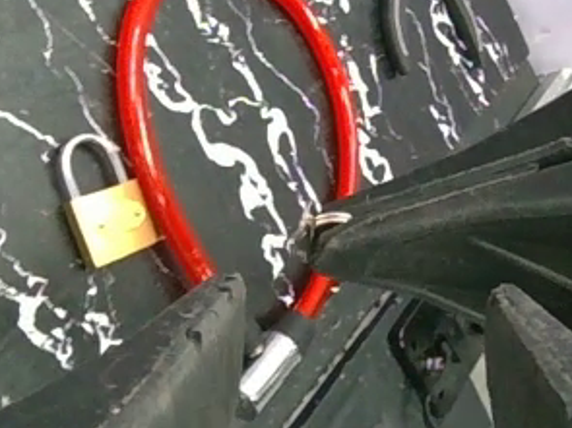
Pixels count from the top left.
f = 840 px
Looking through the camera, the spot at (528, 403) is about 0.10 m away.
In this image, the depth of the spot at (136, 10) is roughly 0.41 m.
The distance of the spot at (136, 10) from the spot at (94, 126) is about 0.06 m.
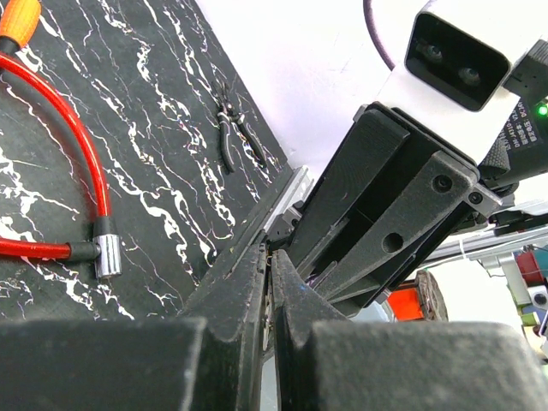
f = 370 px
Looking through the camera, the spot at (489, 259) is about 0.77 m away.
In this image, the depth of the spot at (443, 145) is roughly 0.17 m.
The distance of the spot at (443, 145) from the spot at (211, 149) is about 0.45 m.
